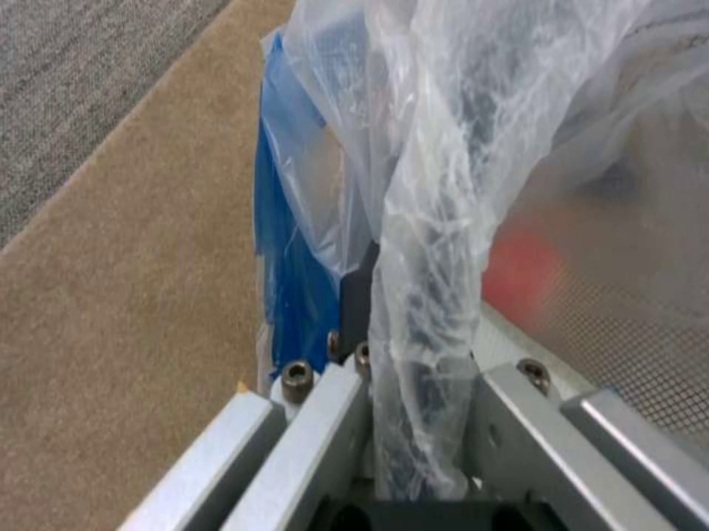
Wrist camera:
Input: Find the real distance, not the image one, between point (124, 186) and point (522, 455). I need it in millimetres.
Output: 472 mm
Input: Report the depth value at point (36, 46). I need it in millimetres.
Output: 441 mm
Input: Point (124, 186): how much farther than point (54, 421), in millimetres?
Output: 79 mm
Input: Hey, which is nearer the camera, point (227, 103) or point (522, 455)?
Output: point (522, 455)
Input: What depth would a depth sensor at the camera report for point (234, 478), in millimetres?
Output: 71 mm
